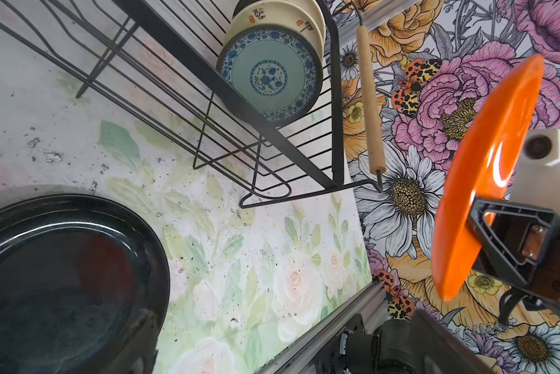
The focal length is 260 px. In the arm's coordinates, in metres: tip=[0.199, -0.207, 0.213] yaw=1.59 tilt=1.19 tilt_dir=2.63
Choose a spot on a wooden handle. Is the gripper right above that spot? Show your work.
Wooden handle: at (369, 98)
Going straight down, the gripper lands at: (86, 325)
Error right in the image ≈ 0.189 m
Error up in the image ≈ 0.244 m
Image right, in the arm's axes = (cos(yaw), sin(yaw)) = (cos(1.59), sin(1.59)) = (-0.019, 1.000)
Image up, in the arm's axes = (-sin(yaw), cos(yaw)) = (-1.000, -0.019)
Move = error right × image right + error up × image up = 0.189 × (-0.019, 1.000) + 0.244 × (-1.000, -0.019) = (-0.248, 0.184) m
Goal = tip + move = (0.199, -0.207) + (-0.248, 0.184) = (-0.049, -0.023) m
Length of the move = √((-0.248)² + 0.184²) = 0.309 m
Lined up (within 0.02 m)? 0.309 ≥ 0.02, so no
